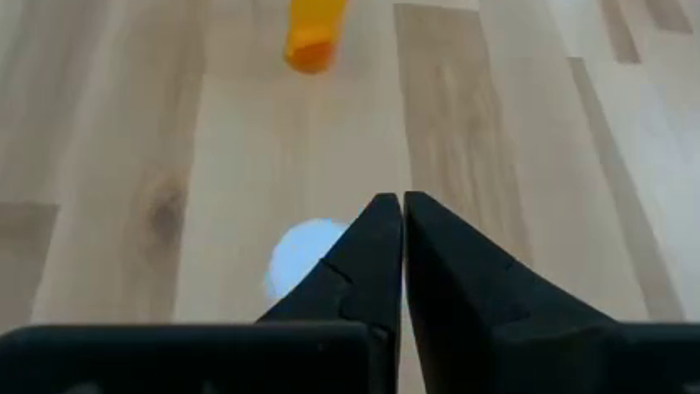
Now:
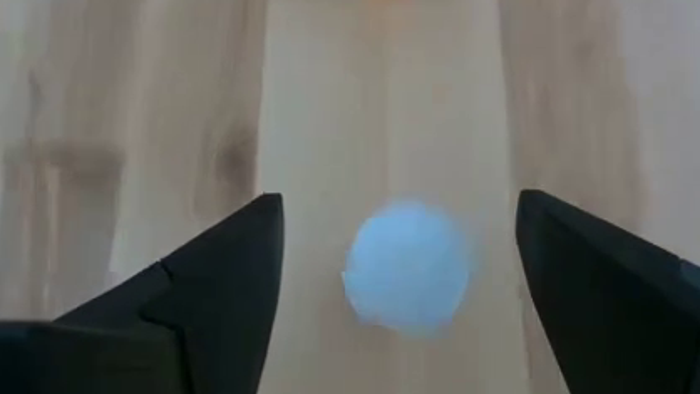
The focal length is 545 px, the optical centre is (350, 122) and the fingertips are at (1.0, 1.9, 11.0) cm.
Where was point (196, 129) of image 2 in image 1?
[128, 188]
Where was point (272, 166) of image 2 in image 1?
[201, 219]
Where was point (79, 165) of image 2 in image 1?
[8, 219]
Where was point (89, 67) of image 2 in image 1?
[27, 134]
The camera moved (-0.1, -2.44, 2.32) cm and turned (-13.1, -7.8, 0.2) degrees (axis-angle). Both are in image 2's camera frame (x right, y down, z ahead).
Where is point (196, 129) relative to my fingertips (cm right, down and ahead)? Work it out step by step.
Same point in image 1: (128, 188)
Lens distortion: small
With the camera's turn undone = (128, 188) rotated by (13.1, 7.8, -0.2) degrees = (211, 63)
Parallax in y = 63 - 129 = -66 px
Pixels from centre = 63 - 122 = -59 px
Depth = (focal length * move down - pixels from centre * move ahead) / parallax = (545 * (-2.44) - (-59) * 2.32) / (-66) = (-1329.8 - (-136.88)) / (-66) = -1192.92 / (-66) = 18.1 cm
Right of the camera = (x - centre x) * depth / focal length = (196 - 350) * 18.1 / 545 = -5.1 cm
Down from the camera = (y - centre y) * depth / focal length = (129 - 122) * 18.1 / 545 = 0.2 cm
Offset = (right, down, depth) - fingertips = (-5.1, 0.2, 18.1) - (1.0, 1.9, 11.0) = (-6.1, -1.7, 7.1) cm
Between the fingers? no
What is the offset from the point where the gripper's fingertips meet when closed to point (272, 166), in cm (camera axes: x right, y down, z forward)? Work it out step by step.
Same point in image 1: (201, 219)
Lens distortion: small
With the camera's turn undone = (201, 219) rotated by (13.1, 7.8, -0.2) degrees = (280, 93)
Parallax in y = 93 - 166 = -73 px
Pixels from centre = 93 - 122 = -29 px
Depth = (focal length * move down - pixels from centre * move ahead) / parallax = (545 * (-2.44) - (-29) * 2.32) / (-73) = (-1329.8 - (-67.28)) / (-73) = -1262.52 / (-73) = 17.3 cm
Right of the camera = (x - centre x) * depth / focal length = (272 - 350) * 17.3 / 545 = -2.5 cm
Down from the camera = (y - centre y) * depth / focal length = (166 - 122) * 17.3 / 545 = 1.4 cm
Offset = (right, down, depth) - fingertips = (-2.5, 1.4, 17.3) - (1.0, 1.9, 11.0) = (-3.5, -0.5, 6.3) cm
Between the fingers? no
